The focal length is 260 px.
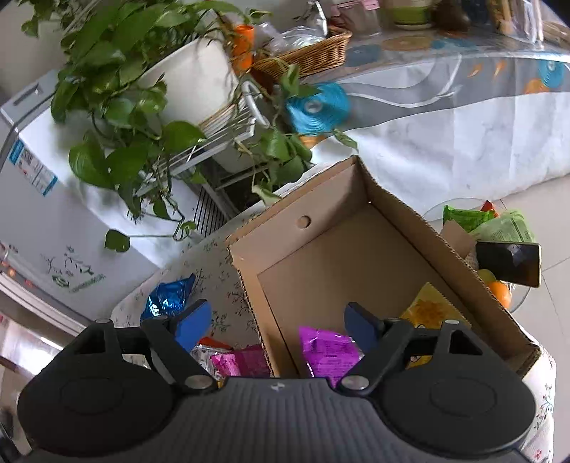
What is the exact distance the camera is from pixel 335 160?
0.472 metres

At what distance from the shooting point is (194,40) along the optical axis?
27.6cm

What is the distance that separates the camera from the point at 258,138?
1.195 ft

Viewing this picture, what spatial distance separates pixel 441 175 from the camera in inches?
19.12

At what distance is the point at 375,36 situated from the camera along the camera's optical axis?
45.5cm

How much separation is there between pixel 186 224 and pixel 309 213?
0.238 m

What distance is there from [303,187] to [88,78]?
313 mm

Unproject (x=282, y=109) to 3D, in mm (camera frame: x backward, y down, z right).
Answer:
(-393, -218, 9)

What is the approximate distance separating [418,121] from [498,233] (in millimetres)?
257

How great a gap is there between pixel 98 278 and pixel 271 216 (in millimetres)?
476

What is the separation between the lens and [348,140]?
42.2cm

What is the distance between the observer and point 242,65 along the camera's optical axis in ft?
1.278

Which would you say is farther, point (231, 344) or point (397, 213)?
point (231, 344)

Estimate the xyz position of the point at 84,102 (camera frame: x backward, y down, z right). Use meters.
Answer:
(-0.232, -0.177, -0.243)

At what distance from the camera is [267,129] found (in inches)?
14.05

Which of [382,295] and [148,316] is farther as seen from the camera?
[148,316]

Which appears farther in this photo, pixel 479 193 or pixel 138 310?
pixel 479 193
